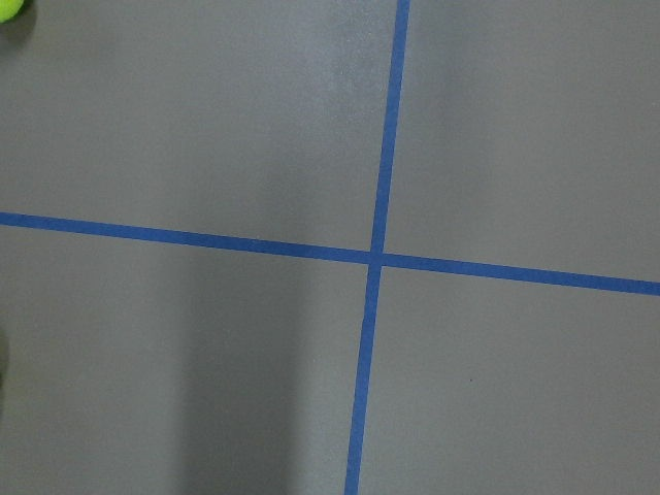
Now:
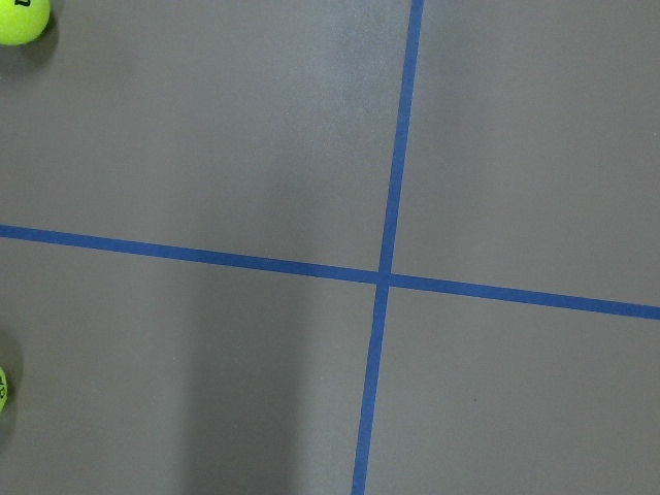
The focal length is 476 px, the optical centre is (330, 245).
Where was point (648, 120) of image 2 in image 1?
[647, 90]
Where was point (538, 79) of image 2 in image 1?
[534, 50]
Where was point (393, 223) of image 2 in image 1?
[385, 201]
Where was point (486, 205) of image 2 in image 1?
[480, 181]
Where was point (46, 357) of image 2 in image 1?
[33, 344]
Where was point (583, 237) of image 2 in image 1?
[581, 212]
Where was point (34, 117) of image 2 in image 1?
[14, 98]
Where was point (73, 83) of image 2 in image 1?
[54, 62]
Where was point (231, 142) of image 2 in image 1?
[217, 121]
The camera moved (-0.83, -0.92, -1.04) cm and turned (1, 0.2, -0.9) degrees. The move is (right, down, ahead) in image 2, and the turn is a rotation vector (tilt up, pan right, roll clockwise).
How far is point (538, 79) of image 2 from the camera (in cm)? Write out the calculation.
Same point in image 1: (534, 50)
Lens distortion: small
Corrected for the turn = (534, 50) rotated by (-1, -0.2, 0.9) degrees = (534, 63)
Disparity in y = 63 - 79 = -16 px
Pixels from centre = 63 - 245 = -182 px
Depth = (focal length * move down - pixels from centre * move ahead) / disparity = (476 * (-0.92) - (-182) * (-1.04)) / (-16) = (-437.92 - 189.28) / (-16) = -627.2 / (-16) = 39.2 cm
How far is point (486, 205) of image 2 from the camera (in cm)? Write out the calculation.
Same point in image 1: (480, 181)
Lens distortion: small
Corrected for the turn = (480, 181) rotated by (-1, -0.2, 0.9) degrees = (479, 192)
Disparity in y = 192 - 205 = -13 px
Pixels from centre = 192 - 245 = -53 px
Depth = (focal length * move down - pixels from centre * move ahead) / disparity = (476 * (-0.92) - (-53) * (-1.04)) / (-13) = (-437.92 - 55.12) / (-13) = -493.04 / (-13) = 37.9 cm
